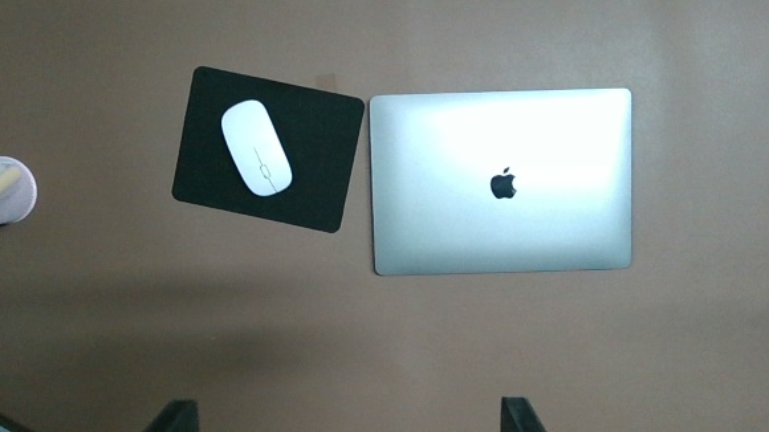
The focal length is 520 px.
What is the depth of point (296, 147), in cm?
60.7
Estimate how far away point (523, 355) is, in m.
0.620
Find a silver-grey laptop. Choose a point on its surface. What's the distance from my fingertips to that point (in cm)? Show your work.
Where the fingertips would meet: pixel (352, 409), depth ≈ 16.4 cm
Silver-grey laptop: pixel (493, 182), depth ≈ 60.0 cm
Ahead = object depth - fingertip depth = 60.0 - 16.4 = 43.6 cm
Right of the fingertips ≈ 13.8 cm
Down from the fingertips ≈ -10.0 cm
Straight-line distance = √(ahead² + right² + down²) = √(43.6² + 13.8² + (-10.0)²) = 46.8 cm
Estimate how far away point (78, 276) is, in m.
0.626
